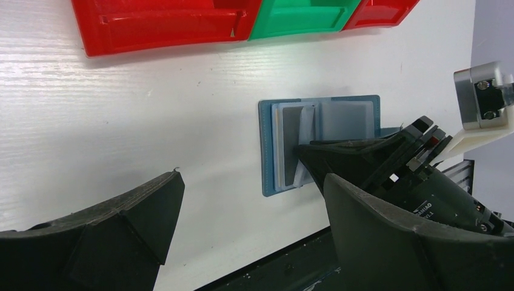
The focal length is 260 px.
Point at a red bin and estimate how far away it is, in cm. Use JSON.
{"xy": [123, 25], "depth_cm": 15.5}
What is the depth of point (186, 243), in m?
0.241
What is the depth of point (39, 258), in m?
0.055
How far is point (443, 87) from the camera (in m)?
0.512
